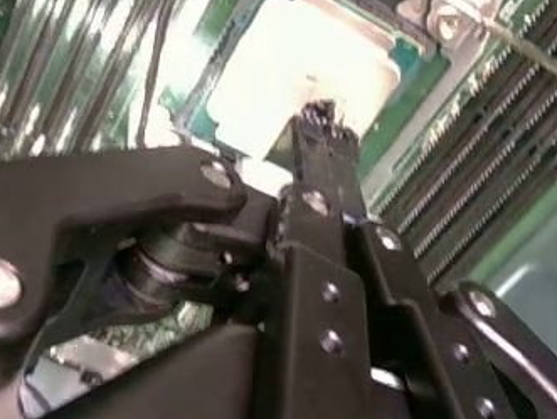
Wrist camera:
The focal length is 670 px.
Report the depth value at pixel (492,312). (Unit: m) 0.119 meters
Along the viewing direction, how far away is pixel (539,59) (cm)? 18.0 centimeters
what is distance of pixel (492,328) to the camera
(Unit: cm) 11.4 centimeters
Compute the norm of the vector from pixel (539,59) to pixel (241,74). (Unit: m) 0.080 meters
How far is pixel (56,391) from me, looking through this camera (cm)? 27.3 centimeters
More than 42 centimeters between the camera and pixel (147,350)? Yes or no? No
